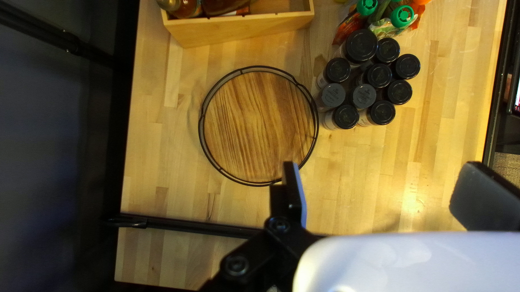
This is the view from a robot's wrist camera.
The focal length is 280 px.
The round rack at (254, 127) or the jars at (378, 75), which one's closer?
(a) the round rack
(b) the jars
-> b
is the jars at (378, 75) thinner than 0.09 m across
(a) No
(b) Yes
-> b
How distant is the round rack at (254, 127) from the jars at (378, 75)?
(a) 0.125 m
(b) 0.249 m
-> b
